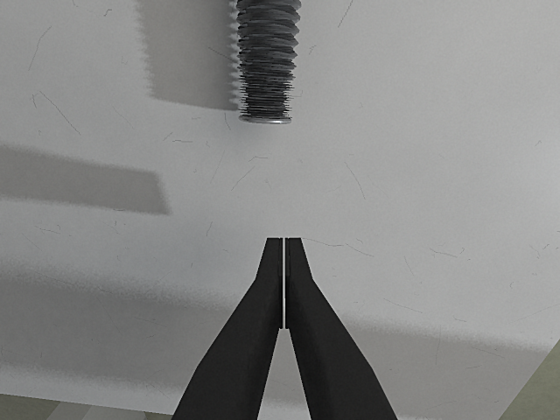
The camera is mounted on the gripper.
range to the spot at (279, 11)	6.5 cm
range to the spot at (541, 413)	132.3 cm
range to the spot at (238, 139)	10.7 cm
range to the spot at (125, 395)	21.3 cm
range to the spot at (103, 296)	16.0 cm
range to the spot at (50, 376)	21.1 cm
sensor-to-spot at (195, 250) distance	13.6 cm
Euclidean the spot at (50, 376)–the spot at (238, 139)	28.4 cm
